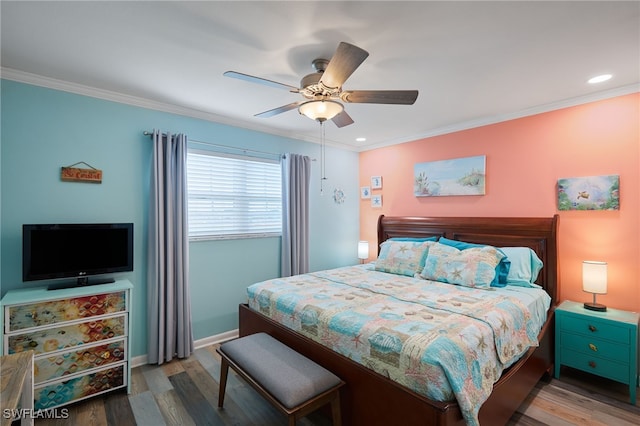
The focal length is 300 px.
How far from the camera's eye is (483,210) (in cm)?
354

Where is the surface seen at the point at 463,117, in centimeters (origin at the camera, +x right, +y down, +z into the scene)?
(166, -111, 345)

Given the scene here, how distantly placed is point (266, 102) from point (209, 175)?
1.09m

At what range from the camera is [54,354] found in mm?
2172

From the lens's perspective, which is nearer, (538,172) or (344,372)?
(344,372)

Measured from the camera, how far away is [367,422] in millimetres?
1723

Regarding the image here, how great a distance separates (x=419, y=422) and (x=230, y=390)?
1.66m

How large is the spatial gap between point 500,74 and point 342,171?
2682mm

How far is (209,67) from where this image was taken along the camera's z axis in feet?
7.47

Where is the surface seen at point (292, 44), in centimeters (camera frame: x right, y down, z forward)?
(-18, -110, 195)

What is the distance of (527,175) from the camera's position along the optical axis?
3201 millimetres

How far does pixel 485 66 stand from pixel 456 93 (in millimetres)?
504

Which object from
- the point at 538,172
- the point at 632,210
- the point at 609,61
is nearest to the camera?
the point at 609,61

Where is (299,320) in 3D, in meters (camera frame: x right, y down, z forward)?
(-0.15, 0.81, 2.25)

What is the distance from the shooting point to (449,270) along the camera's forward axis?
9.68 feet

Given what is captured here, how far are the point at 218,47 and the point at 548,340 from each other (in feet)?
11.6

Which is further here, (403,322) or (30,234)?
(30,234)

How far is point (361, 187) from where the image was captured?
16.5ft

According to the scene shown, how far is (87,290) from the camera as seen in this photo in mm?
2340

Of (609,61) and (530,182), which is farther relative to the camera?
(530,182)

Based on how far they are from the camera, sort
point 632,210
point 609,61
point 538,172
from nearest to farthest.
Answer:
1. point 609,61
2. point 632,210
3. point 538,172

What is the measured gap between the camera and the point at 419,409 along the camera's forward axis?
1.46 metres

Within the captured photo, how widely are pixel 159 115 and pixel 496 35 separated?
9.81 ft
